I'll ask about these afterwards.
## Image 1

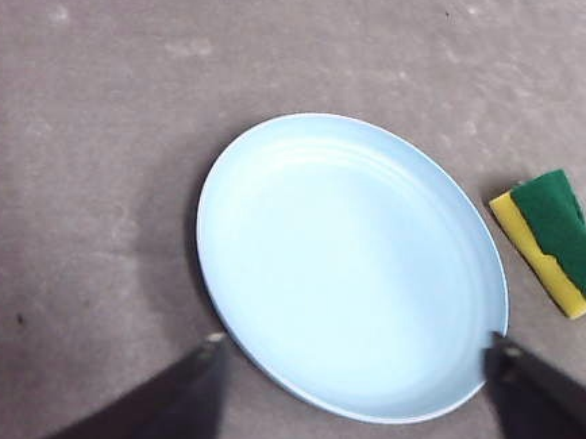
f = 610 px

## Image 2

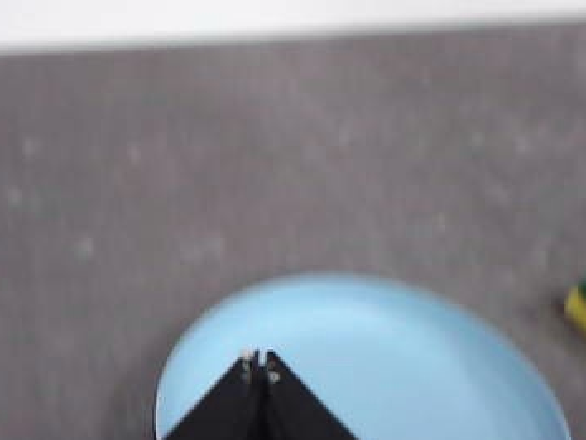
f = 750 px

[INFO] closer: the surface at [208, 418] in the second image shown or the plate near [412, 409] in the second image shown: surface at [208, 418] in the second image shown
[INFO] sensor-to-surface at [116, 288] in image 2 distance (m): 0.467
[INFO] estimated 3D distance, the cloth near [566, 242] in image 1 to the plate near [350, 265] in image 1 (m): 0.170
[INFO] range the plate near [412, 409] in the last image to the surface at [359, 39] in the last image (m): 0.541
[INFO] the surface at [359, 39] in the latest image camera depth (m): 0.851
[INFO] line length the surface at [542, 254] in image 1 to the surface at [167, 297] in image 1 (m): 0.271
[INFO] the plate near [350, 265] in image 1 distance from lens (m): 0.375
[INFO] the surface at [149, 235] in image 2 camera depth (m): 0.514
